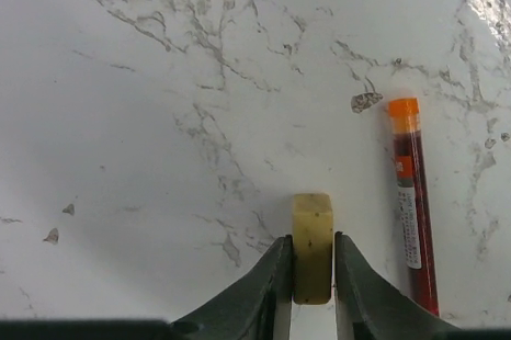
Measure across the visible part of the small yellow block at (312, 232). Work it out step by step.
Real span ≈ 3.7 cm
Opposite edges: (312, 193), (312, 304)
Span in pixels = 304 − 193 = 111 px
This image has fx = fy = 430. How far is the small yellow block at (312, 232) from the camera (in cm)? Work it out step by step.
Depth = focal length × real span ÷ span in pixels = 430 × 3.7 ÷ 111 = 14.3 cm
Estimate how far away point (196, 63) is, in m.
0.142
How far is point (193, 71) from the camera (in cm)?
14.2
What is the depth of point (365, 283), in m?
0.099
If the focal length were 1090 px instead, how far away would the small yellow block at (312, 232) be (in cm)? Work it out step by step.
Depth = focal length × real span ÷ span in pixels = 1090 × 3.7 ÷ 111 = 36.3 cm
